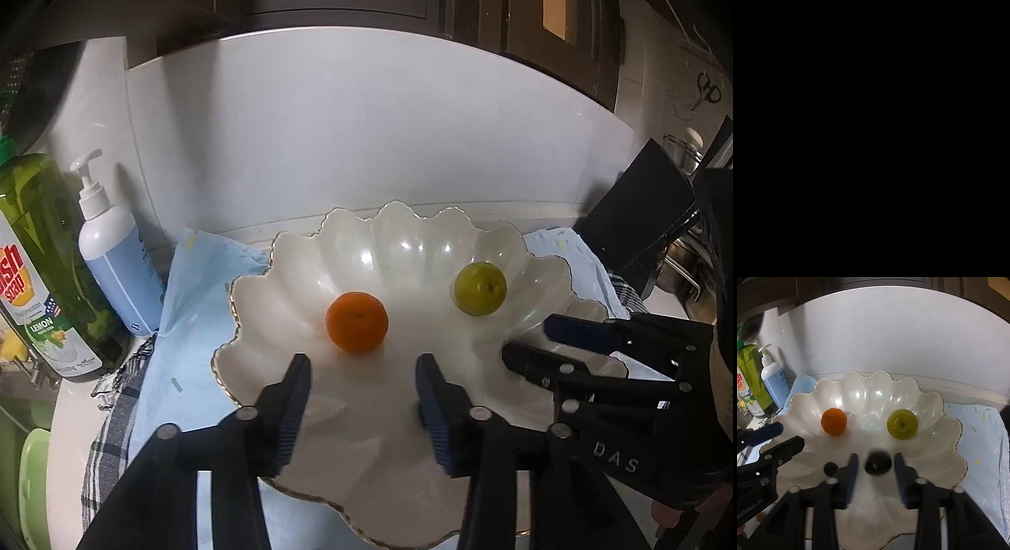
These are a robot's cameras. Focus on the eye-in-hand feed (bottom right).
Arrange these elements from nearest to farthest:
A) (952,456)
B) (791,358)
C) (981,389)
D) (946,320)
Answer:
(952,456) < (946,320) < (981,389) < (791,358)

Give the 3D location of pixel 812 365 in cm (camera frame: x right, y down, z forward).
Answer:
(-15.0, -11.9, 27.6)

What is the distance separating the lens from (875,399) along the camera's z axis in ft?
0.83

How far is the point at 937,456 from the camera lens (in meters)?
0.14

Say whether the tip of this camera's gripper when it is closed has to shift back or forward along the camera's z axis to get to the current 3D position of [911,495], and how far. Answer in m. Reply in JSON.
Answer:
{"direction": "back", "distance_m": 0.060}

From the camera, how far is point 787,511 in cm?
4.6

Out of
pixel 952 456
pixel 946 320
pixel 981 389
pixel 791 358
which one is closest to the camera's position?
pixel 952 456

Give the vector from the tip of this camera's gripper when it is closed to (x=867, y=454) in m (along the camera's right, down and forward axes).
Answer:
(-0.013, 0.019, 0.065)

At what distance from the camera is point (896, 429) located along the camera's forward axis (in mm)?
183

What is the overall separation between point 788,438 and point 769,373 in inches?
7.03

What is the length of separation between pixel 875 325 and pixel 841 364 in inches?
4.52

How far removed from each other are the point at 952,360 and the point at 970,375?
5.8 cm

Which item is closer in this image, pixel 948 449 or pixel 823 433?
pixel 948 449

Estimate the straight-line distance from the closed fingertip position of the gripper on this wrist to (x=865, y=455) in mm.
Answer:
69

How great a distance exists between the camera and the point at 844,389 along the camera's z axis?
0.846ft

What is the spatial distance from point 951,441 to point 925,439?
0.05 m

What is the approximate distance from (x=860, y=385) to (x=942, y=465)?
0.670 ft

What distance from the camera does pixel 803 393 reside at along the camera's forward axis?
0.726 ft

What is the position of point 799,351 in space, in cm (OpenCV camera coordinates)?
(-17.8, -15.3, 24.9)

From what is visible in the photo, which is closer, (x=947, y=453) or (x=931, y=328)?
(x=947, y=453)

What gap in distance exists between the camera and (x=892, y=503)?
0.12 meters

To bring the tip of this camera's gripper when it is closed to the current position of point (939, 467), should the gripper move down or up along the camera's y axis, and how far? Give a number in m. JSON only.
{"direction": "down", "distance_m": 0.019}

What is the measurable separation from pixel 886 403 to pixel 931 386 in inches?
4.25

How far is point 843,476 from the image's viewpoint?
0.265 feet

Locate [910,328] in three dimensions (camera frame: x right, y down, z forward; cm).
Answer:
(6.4, -15.4, 18.9)

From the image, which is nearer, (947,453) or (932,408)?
(947,453)

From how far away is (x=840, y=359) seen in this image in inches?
10.19
